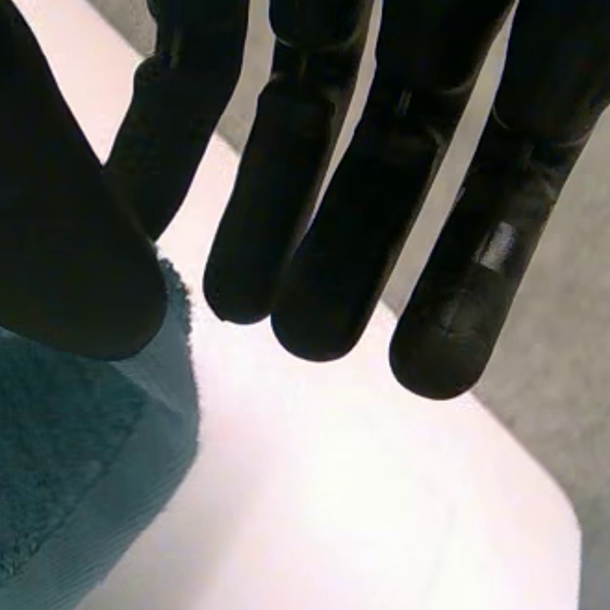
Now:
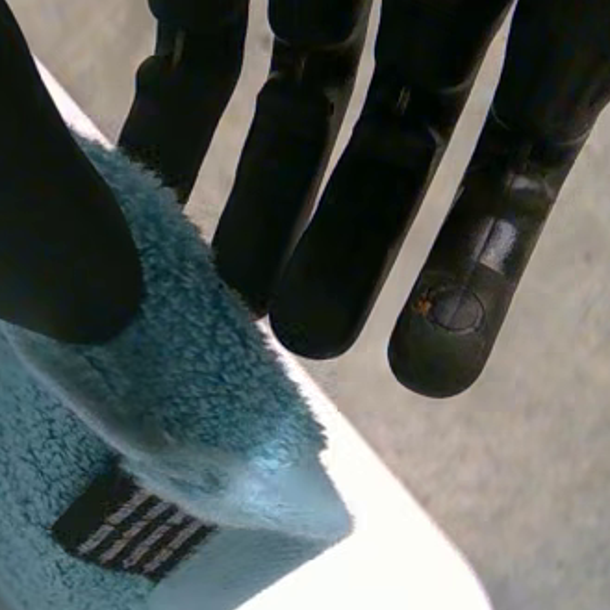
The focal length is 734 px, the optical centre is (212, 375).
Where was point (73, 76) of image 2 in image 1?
[114, 6]
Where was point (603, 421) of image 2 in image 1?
out of view
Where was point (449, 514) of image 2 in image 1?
[536, 435]
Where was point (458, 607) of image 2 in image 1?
[535, 533]
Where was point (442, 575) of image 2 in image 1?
[519, 501]
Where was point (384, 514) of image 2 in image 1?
[455, 442]
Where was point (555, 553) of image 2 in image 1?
out of view
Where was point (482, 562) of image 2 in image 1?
[574, 481]
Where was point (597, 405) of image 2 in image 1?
out of view
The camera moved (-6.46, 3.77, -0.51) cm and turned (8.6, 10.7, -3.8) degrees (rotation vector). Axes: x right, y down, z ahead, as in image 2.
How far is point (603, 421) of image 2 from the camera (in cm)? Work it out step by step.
In image 1: out of view, so can't triangulate
Depth by eye: about 63.4 cm
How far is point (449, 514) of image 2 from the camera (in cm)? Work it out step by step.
In image 1: (536, 435)
Lens distortion: small
Corrected for the turn = (536, 435) rotated by (-8.6, -10.7, 3.8) degrees = (381, 558)
Parallax in x = 381 - 449 = -68 px
Pixels from centre = 381 - 212 = 169 px
Depth = (focal length * move right - pixels from centre * move ahead) / parallax = (734 * (-6.46) - 169 * (-0.51)) / (-68) = (-4741.64 - (-86.19)) / (-68) = -4655.45 / (-68) = 68.5 cm
